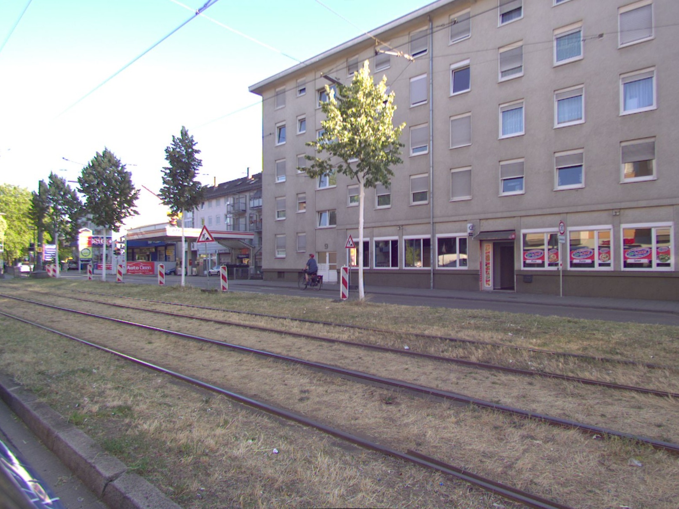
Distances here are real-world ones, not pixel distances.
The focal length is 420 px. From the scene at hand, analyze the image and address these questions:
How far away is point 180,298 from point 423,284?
12428 mm

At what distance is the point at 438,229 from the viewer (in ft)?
73.6

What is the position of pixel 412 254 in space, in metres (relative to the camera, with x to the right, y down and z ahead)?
(5.16, 0.03, 29.49)

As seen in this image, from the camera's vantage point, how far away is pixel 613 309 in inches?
564

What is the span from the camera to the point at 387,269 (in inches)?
973

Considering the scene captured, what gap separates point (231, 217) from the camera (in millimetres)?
63171

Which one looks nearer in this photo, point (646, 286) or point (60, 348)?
point (60, 348)

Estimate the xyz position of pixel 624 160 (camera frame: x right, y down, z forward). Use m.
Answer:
(11.58, -3.72, 16.87)

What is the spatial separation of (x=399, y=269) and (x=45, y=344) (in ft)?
61.5

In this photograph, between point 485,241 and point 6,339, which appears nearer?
point 6,339

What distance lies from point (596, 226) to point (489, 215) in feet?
15.1

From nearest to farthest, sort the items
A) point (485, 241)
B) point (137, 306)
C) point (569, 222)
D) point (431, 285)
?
1. point (137, 306)
2. point (569, 222)
3. point (485, 241)
4. point (431, 285)

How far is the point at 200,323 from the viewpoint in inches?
410

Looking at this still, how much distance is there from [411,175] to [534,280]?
8.55 metres

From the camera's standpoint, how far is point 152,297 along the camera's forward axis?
1835cm

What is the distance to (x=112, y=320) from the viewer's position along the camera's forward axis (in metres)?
10.6

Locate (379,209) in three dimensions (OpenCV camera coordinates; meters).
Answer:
(2.37, -2.60, 25.02)

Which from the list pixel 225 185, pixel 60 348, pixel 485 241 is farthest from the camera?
pixel 225 185

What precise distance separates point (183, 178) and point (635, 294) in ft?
66.2

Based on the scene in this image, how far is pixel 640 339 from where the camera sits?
700 centimetres

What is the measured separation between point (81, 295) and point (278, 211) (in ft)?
47.8

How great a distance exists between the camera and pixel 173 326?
956 centimetres

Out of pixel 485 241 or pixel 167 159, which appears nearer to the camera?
pixel 167 159
